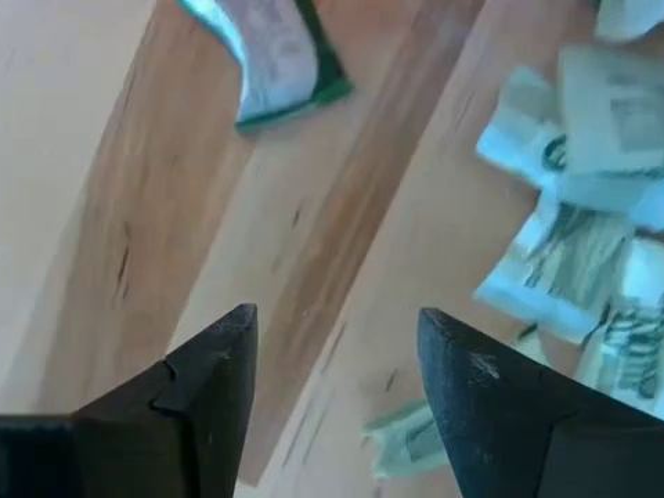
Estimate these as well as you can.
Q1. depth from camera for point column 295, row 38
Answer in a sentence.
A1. The range from the camera to point column 295, row 38 is 129 mm.

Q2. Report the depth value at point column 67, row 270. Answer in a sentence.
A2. Point column 67, row 270 is at a depth of 133 mm.

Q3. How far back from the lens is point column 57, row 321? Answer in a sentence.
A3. In this image, the depth of point column 57, row 321 is roughly 134 mm.

